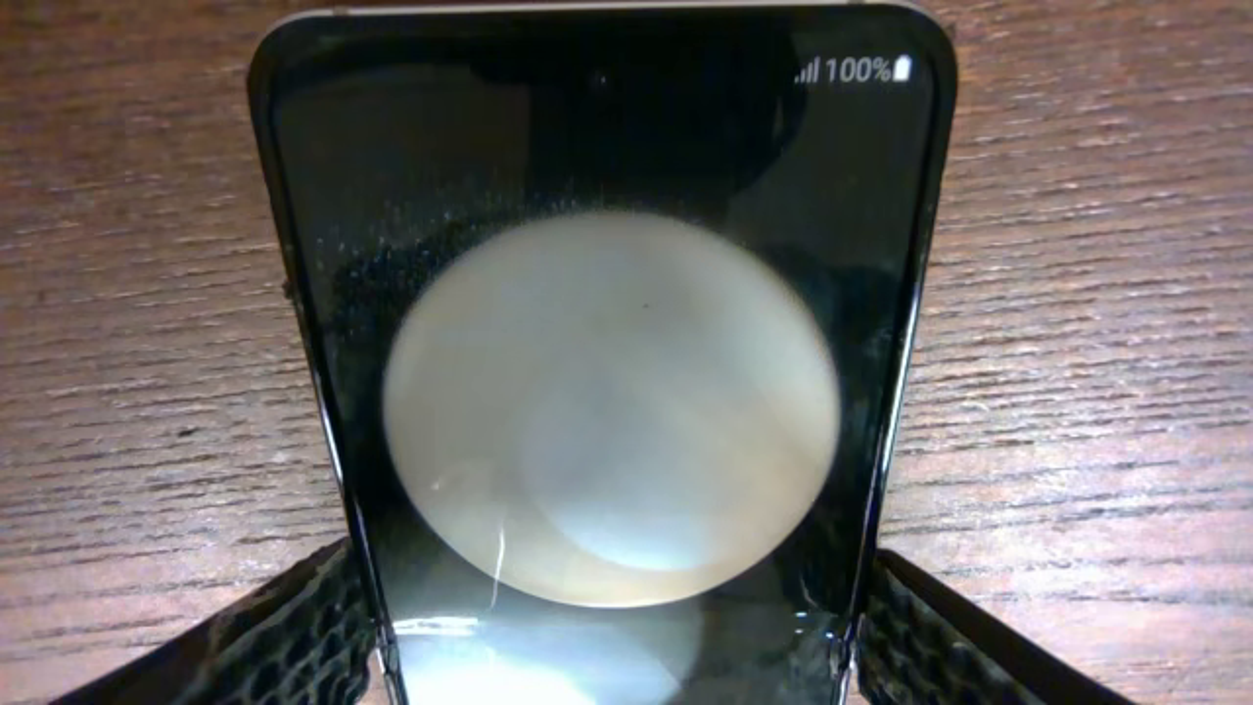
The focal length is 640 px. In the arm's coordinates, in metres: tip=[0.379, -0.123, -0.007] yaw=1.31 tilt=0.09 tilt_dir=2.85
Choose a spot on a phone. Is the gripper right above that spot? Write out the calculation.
Phone: at (476, 128)
Spot straight below the gripper: (621, 579)
Gap right in the picture: about -0.015 m
Gap up in the picture: about 0.064 m
Picture right, in the arm's axes = (cos(yaw), sin(yaw)) = (cos(1.31), sin(1.31)) = (0.258, 0.966)
Picture up, in the arm's axes = (-sin(yaw), cos(yaw)) = (-0.966, 0.258)
Move = gap right * picture right + gap up * picture up = -0.015 * (0.258, 0.966) + 0.064 * (-0.966, 0.258) = (-0.066, 0.002) m
Target = tip + move = (0.379, -0.123) + (-0.066, 0.002) = (0.313, -0.121) m
Distance to move = sqrt((-0.066)^2 + 0.002^2) = 0.066 m
Lined up (within 0.02 m)? 0.066 >= 0.02, so no
